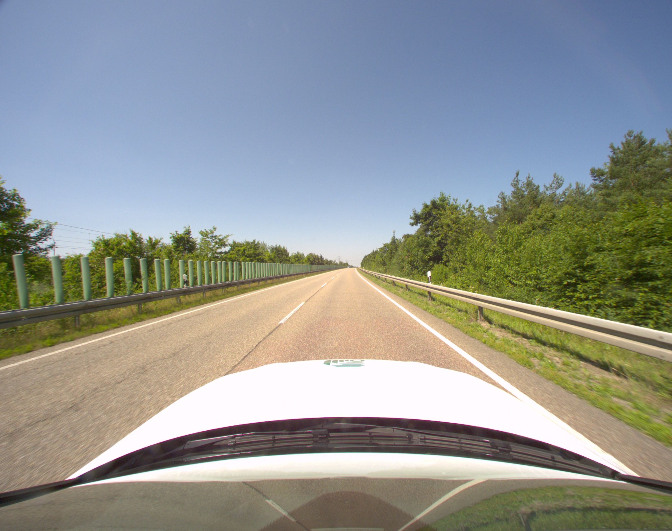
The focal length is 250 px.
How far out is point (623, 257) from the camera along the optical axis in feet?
21.2

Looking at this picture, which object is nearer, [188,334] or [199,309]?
[188,334]

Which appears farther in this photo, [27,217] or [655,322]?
[27,217]

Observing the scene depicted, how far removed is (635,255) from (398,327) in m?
6.22

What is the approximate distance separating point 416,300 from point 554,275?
4404mm

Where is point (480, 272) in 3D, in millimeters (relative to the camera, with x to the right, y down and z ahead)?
(7422, 458, 13356)

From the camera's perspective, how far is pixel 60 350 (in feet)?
15.7

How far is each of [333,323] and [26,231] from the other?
21.5 metres

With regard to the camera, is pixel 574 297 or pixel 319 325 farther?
pixel 574 297

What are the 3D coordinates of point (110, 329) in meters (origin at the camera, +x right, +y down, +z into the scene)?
(-5.88, 1.64, 6.43)

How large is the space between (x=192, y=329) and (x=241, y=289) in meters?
10.1

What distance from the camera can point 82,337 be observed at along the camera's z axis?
573 cm

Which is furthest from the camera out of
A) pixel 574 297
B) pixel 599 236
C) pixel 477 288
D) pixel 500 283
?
pixel 477 288

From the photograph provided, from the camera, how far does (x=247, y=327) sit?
6.38 meters

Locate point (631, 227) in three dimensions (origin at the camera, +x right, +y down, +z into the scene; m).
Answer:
(8.26, -1.03, 7.15)

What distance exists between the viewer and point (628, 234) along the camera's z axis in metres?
7.48

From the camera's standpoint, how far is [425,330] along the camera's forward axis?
18.6ft

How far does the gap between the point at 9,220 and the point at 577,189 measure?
1962 inches

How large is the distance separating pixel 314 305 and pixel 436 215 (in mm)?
18684

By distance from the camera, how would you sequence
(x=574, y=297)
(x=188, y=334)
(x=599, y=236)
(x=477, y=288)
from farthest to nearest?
(x=477, y=288)
(x=599, y=236)
(x=574, y=297)
(x=188, y=334)

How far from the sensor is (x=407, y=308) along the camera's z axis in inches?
342

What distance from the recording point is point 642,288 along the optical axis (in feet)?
19.8

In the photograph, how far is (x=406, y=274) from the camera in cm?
2655
